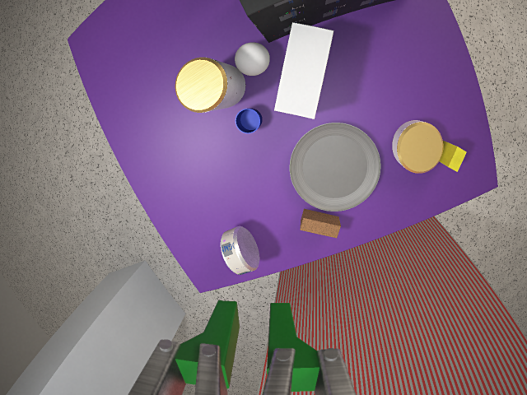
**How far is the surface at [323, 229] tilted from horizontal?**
0°

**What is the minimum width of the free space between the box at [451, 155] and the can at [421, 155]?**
0.5cm

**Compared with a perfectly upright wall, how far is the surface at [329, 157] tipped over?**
90°

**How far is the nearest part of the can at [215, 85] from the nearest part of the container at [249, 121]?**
1.6cm

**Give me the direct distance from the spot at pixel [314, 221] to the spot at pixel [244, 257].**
13.2cm

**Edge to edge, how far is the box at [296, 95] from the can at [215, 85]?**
6.3cm

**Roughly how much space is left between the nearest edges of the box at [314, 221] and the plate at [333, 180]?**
1.0cm

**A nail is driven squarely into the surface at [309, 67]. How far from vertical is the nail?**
0°

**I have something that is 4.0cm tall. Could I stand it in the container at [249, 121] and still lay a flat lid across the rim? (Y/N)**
N

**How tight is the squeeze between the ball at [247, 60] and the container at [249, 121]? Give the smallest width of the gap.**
5.2cm

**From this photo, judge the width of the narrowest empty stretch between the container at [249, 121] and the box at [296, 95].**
3.5cm

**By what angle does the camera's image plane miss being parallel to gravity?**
66°

